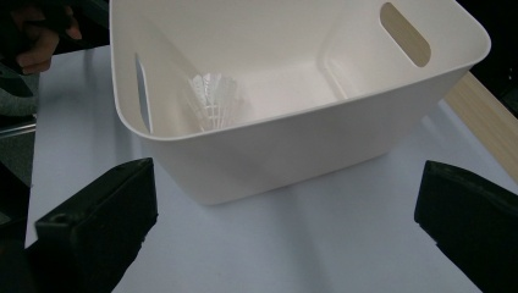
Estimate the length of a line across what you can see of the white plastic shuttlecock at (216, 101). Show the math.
Real span ~ 5.5 cm
Edge pixels: (189, 101), (235, 101)
Apparent span = 235 - 189 = 46 px
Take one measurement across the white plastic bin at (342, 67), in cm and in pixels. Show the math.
Real span ~ 23.1 cm
Edge pixels: (116, 101), (436, 101)
Apparent span = 436 - 116 = 320 px
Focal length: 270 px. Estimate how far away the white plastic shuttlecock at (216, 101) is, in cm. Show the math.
Depth = focal length * real span / apparent span = 270 * 5.5 / 46 = 32.3 cm
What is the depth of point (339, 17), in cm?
32.4
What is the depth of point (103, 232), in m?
0.062
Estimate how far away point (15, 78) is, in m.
0.186
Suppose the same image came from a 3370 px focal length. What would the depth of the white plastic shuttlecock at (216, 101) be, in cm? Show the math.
Depth = focal length * real span / apparent span = 3370 * 5.5 / 46 = 402.9 cm
